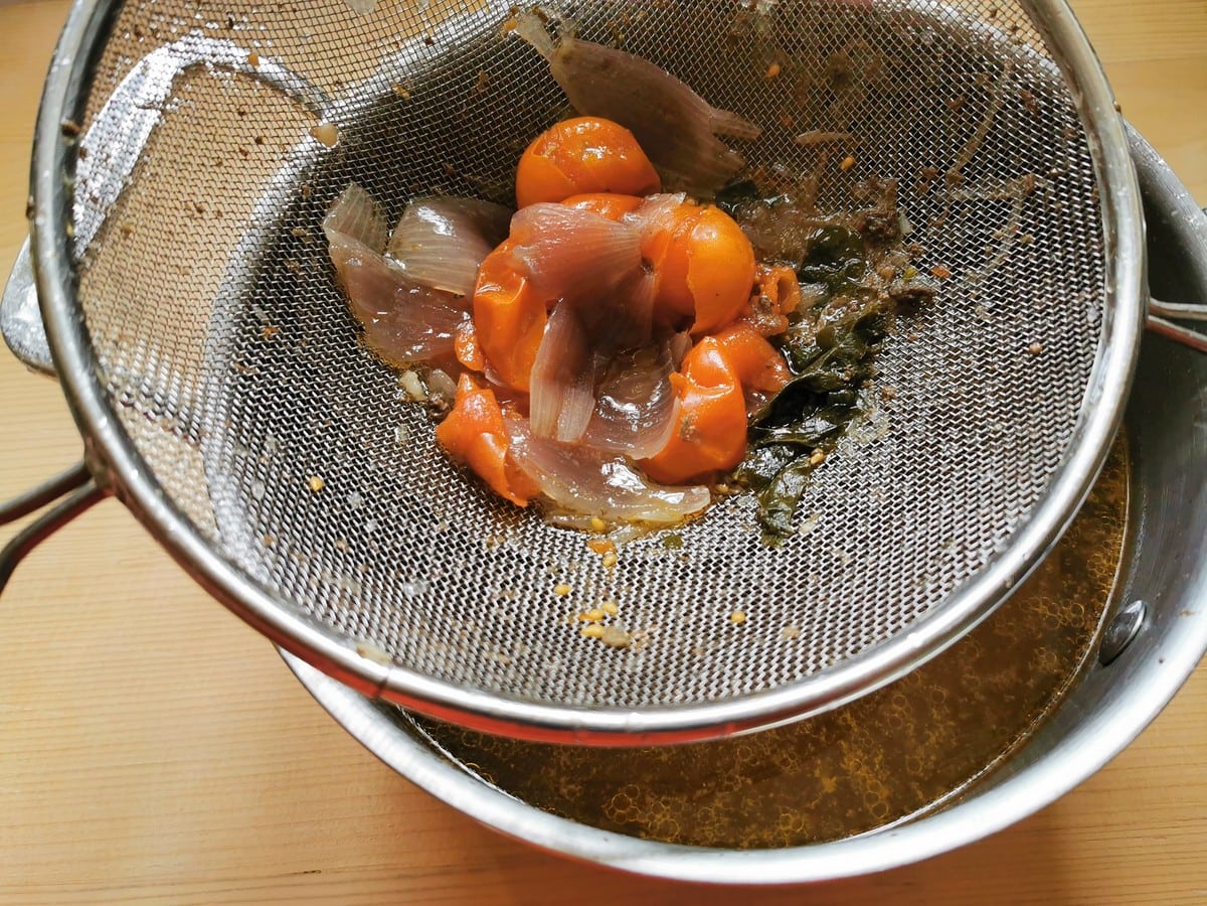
If I drew a straight line from the orange tomato located at column 507, row 318 to the wilted herb located at column 823, row 345, how long would it be?
[A] 22.4 centimetres [B] 6.0 centimetres [C] 11.6 centimetres
Answer: [B] 6.0 centimetres
Please tell me how long the cooked onion slice located at column 646, row 107 is.
[A] 2.6 centimetres [B] 20.8 centimetres [C] 5.2 centimetres [D] 10.5 centimetres
Answer: [C] 5.2 centimetres
how long is the thing, the wilted herb
[A] 4.4 centimetres [B] 2.8 centimetres [C] 11.4 centimetres [D] 7.1 centimetres
Answer: [D] 7.1 centimetres
